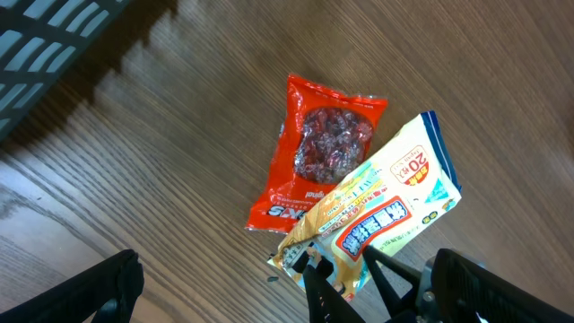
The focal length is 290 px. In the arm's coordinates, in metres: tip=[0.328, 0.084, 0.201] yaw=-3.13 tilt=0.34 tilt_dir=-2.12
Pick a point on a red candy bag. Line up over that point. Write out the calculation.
Red candy bag: pixel (332, 119)
Spot straight below the gripper: (248, 160)
Error right in the image ≈ 0.077 m
Error up in the image ≈ 0.043 m
Image right, in the arm's axes = (cos(yaw), sin(yaw)) = (cos(-3.13), sin(-3.13)) = (-1.000, -0.012)
Image up, in the arm's axes = (-sin(yaw), cos(yaw)) = (0.012, -1.000)
Move = error right × image right + error up × image up = 0.077 × (-1.000, -0.012) + 0.043 × (0.012, -1.000) = (-0.076, -0.044) m
Goal = tip + move = (0.328, 0.084) + (-0.076, -0.044) = (0.252, 0.040) m
Distance to move = √((-0.076)² + (-0.044)²) = 0.088 m
Already lined up (within 0.02 m)? 0.088 ≥ 0.02, so no
